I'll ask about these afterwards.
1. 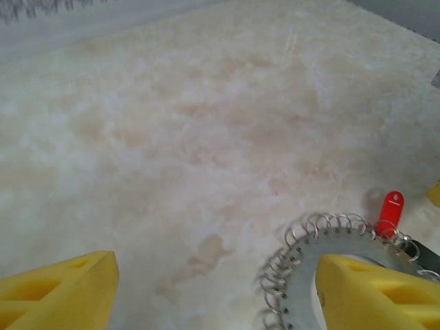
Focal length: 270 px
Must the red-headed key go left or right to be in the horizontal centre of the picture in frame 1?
Left

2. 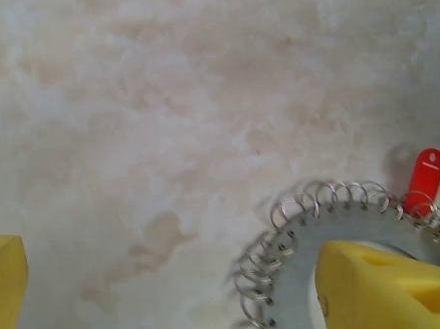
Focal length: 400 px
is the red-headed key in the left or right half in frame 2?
Right

